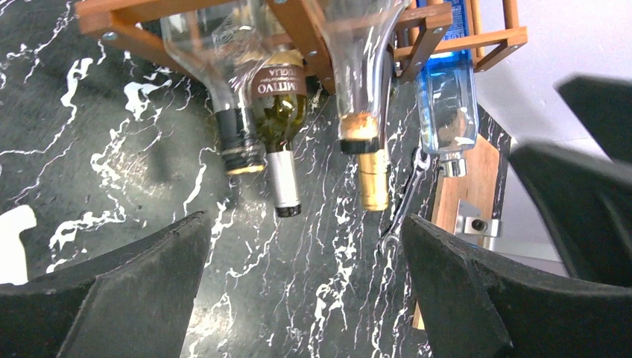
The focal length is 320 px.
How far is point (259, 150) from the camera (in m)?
0.238
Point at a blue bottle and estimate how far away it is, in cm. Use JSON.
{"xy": [447, 104], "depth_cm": 40.4}
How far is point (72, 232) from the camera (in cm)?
29.9
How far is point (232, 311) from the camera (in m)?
0.390
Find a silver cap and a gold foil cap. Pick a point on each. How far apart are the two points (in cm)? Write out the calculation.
Silver cap: at (284, 179), depth ≈ 33.3 cm
Gold foil cap: at (373, 179), depth ≈ 32.9 cm
Gap across the image ≈ 9.1 cm
Depth gap = 33.3 − 32.9 = 0.4 cm
Distance = √(gap across the image² + depth gap²) = √(9.1² + 0.4²) = 9.1 cm
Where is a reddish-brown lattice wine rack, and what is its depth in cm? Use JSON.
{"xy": [298, 30], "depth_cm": 22.1}
